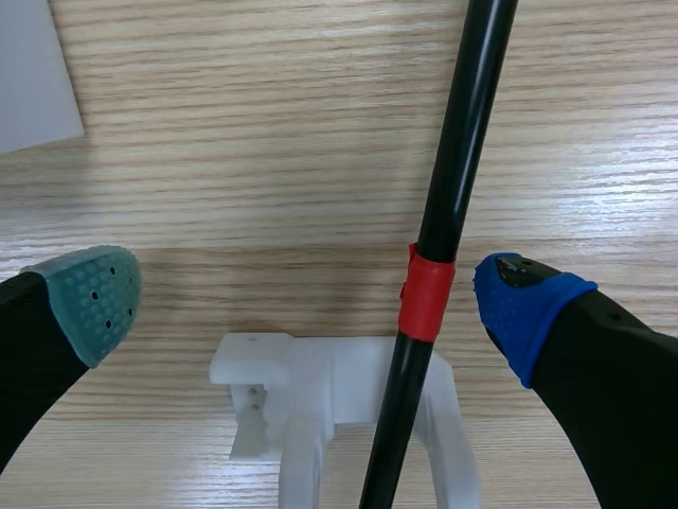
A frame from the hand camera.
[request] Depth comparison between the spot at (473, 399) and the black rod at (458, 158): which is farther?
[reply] The spot at (473, 399).
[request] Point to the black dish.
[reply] Can't see any black dish.
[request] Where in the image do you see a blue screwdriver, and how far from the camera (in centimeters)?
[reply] Not visible.
